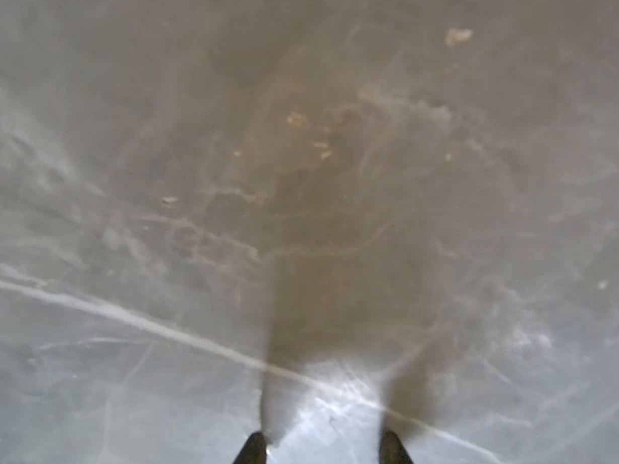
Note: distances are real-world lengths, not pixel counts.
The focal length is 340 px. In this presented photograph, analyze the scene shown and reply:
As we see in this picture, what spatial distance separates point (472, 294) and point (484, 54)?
1.83 inches

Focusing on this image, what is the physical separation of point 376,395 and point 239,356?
0.125ft

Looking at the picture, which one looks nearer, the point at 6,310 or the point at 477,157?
the point at 477,157

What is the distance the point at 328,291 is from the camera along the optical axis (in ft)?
0.270

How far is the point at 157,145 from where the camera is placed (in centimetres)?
7.7

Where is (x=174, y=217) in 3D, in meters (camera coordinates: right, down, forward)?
(-0.032, -0.003, 0.081)

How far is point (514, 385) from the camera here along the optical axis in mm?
84

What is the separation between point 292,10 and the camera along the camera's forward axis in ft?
0.221

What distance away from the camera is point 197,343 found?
0.090 metres

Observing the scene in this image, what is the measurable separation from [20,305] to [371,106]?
0.105 meters

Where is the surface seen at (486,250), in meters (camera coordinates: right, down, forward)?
(0.039, 0.004, 0.075)

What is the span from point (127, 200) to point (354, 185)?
0.054 m

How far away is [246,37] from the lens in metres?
0.070

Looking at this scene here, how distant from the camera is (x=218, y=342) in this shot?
9.0cm

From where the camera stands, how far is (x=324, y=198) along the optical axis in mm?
76

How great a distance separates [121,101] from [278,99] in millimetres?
35

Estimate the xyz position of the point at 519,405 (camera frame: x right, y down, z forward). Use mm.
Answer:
(54, 42, 85)

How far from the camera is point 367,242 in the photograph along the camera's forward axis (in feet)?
0.255

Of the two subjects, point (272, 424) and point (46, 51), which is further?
point (272, 424)

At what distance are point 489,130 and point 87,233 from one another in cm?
9.5
